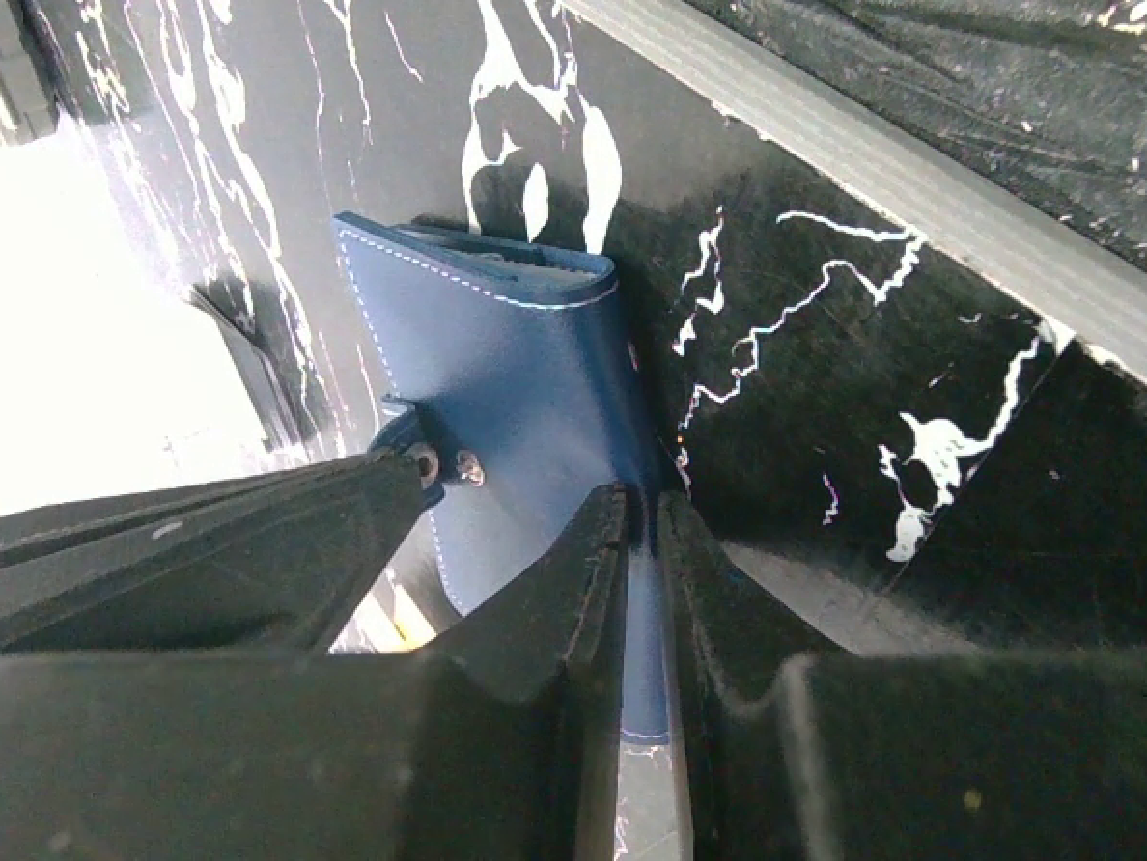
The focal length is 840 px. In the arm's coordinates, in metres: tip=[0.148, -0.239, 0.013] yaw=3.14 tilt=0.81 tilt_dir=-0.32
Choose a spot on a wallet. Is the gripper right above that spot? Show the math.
Wallet: pixel (491, 311)
Going straight down, the gripper lands at: (660, 491)
Error right in the image ≈ -0.023 m
Error up in the image ≈ 0.035 m
Image right, in the arm's axes = (cos(yaw), sin(yaw)) = (cos(3.14), sin(3.14)) = (-1.000, 0.002)
Image up, in the arm's axes = (-sin(yaw), cos(yaw)) = (-0.002, -1.000)
Move = error right · image right + error up · image up = -0.023 · (-1.000, 0.002) + 0.035 · (-0.002, -1.000) = (0.023, -0.035) m
New position = tip + move = (0.148, -0.239) + (0.023, -0.035) = (0.171, -0.274) m
Distance to move = √(0.023² + (-0.035)²) = 0.042 m
Lined up (within 0.02 m)? 0.042 ≥ 0.02, so no
